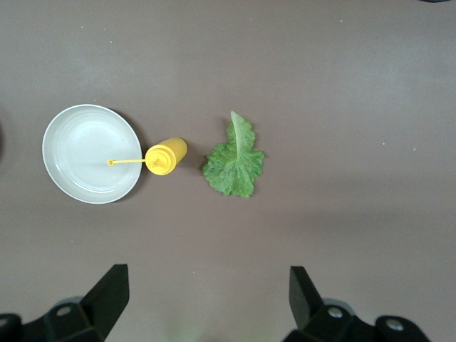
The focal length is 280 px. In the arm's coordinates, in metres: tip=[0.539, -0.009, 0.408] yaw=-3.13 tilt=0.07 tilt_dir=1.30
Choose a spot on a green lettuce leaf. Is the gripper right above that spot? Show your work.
Green lettuce leaf: at (231, 170)
Going straight down, the gripper lands at: (226, 166)
Error right in the picture ≈ 0.012 m
Error up in the picture ≈ -0.009 m
Picture right, in the arm's axes = (cos(yaw), sin(yaw)) = (cos(-3.13), sin(-3.13)) = (-1.000, -0.012)
Picture up, in the arm's axes = (-sin(yaw), cos(yaw)) = (0.012, -1.000)
Move = error right × picture right + error up × picture up = 0.012 × (-1.000, -0.012) + (-0.009) × (0.012, -1.000) = (-0.012, 0.009) m
New position = tip + move = (0.539, -0.009) + (-0.012, 0.009) = (0.527, 0.000) m
Length of the move = √((-0.012)² + 0.009²) = 0.015 m
Lined up (within 0.02 m)? 0.015 < 0.02, so yes
